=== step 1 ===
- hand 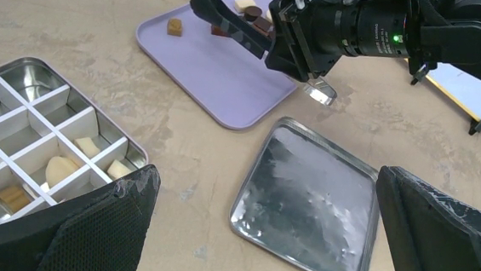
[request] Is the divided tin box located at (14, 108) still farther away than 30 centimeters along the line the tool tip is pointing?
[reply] no
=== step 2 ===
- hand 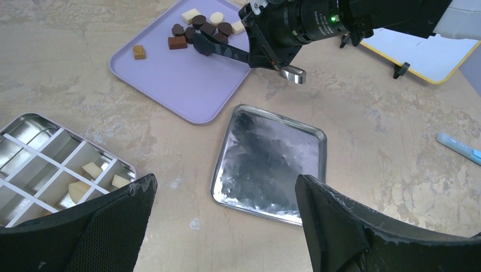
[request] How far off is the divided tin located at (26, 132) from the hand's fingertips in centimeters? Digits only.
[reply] 34.0
